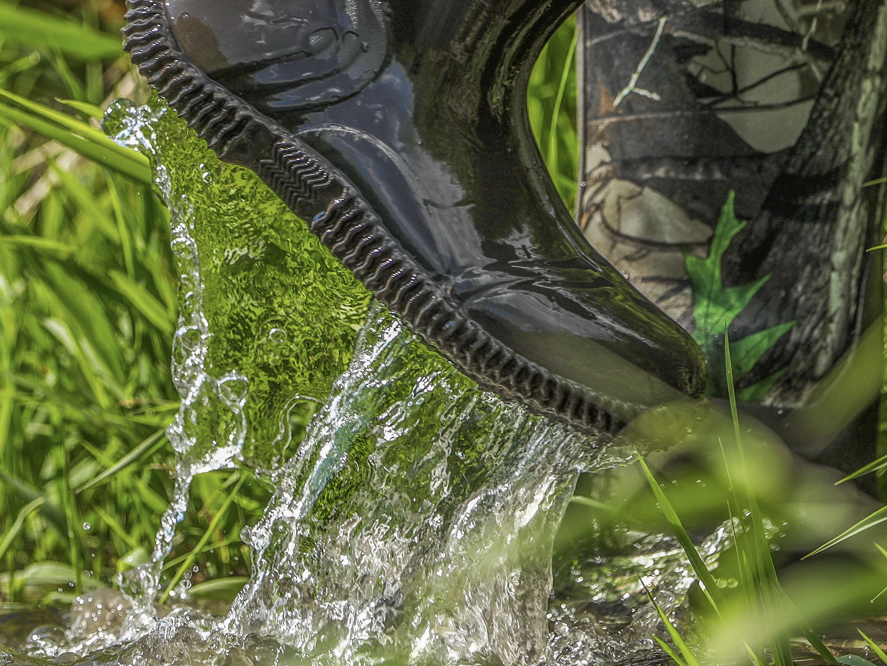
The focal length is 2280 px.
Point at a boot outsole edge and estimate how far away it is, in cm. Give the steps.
Location: (346, 223)
Edges: (127, 25), (608, 439)
Size in pixels = √((608 - 127)² + (439 - 25)²) = 635 px
True size ≈ 31.5 cm
Distance from the camera = focal length · true size / size in pixels = 2280 · 31.5 / 635 = 113.1 cm
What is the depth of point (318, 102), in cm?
114.4
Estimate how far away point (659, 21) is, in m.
1.34
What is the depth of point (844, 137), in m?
1.34
